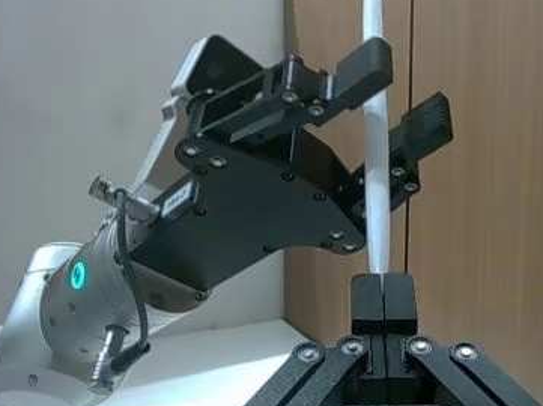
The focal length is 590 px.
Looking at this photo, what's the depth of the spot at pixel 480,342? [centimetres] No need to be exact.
Approximately 55 cm.
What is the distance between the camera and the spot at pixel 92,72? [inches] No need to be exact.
Around 33 in.
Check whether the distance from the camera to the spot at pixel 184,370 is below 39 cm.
no
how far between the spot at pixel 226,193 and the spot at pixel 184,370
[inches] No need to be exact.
I'd say 25 in.
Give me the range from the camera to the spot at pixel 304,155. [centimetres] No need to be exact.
About 23 cm.
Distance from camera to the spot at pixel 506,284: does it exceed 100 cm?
no
